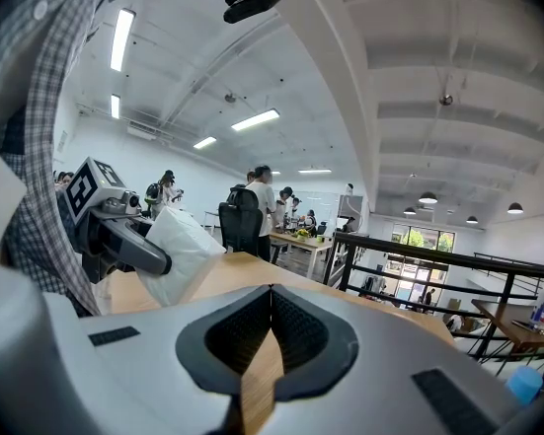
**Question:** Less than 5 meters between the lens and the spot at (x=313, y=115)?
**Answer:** yes

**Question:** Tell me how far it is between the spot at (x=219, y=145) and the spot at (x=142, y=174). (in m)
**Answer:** 2.946

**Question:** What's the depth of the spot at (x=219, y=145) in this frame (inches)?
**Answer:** 211.0

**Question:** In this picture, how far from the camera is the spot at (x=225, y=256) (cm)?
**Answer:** 85.8

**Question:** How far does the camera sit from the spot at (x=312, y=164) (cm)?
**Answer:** 548.1

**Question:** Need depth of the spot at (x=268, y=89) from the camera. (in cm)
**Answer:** 245.1

